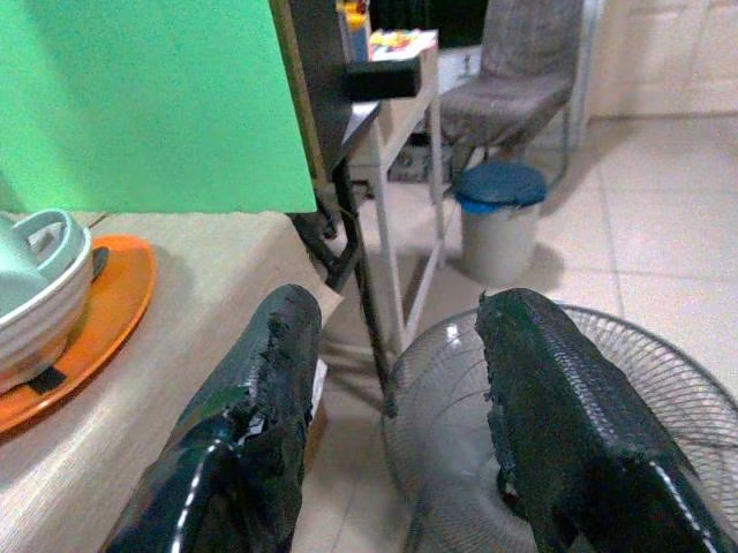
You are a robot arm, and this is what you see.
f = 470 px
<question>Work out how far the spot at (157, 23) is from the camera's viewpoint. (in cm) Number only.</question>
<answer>34.1</answer>
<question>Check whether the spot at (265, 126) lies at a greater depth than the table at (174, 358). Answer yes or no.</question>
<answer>Yes</answer>
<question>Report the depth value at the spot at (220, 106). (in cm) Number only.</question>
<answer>36.6</answer>
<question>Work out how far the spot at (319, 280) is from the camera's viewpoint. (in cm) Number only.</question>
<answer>45.3</answer>
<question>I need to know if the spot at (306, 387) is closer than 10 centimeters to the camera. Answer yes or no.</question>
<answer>Yes</answer>
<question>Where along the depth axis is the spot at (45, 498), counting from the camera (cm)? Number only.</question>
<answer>22.2</answer>
